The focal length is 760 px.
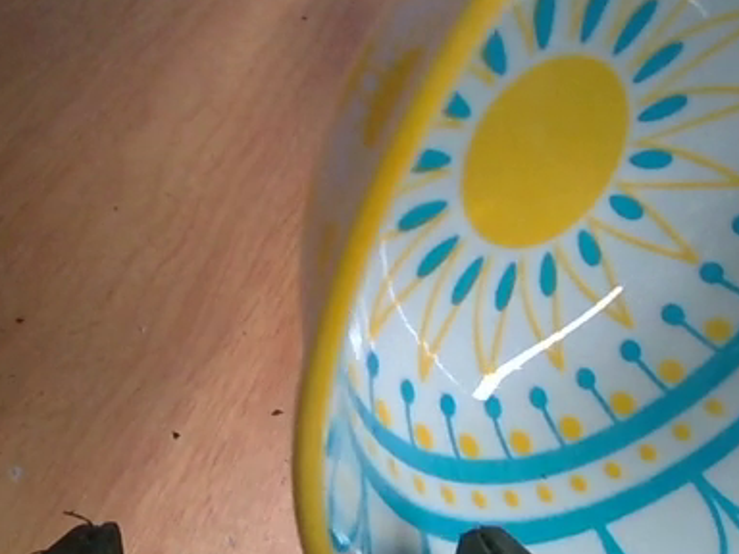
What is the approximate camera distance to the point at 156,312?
0.217 meters

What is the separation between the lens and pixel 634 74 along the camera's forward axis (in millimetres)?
117

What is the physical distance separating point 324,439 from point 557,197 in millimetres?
71

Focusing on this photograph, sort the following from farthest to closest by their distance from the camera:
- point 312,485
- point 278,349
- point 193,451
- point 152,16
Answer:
point 152,16 → point 278,349 → point 193,451 → point 312,485

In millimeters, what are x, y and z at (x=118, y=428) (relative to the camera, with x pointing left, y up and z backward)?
(68, -41, -197)

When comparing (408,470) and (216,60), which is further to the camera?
(216,60)

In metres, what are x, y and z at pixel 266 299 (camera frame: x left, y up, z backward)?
(0.034, -0.007, -0.242)

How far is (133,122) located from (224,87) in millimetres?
41

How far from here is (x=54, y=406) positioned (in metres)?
0.189

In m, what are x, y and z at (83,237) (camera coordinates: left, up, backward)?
(0.083, 0.012, -0.212)

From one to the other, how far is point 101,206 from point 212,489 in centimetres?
9.0

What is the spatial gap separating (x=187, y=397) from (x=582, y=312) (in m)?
0.123

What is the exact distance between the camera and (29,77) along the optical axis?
0.724 ft

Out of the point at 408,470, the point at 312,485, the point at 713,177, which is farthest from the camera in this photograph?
the point at 713,177

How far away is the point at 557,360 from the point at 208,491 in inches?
4.56

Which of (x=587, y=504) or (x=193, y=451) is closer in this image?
(x=587, y=504)

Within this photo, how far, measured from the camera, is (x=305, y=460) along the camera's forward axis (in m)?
0.065

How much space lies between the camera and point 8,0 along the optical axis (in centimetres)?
22.6

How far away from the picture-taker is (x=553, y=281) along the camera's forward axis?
12.9 cm

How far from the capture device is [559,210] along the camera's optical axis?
0.124m

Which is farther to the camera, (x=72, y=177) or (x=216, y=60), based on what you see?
(x=216, y=60)

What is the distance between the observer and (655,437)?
130 millimetres

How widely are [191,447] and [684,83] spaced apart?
152mm
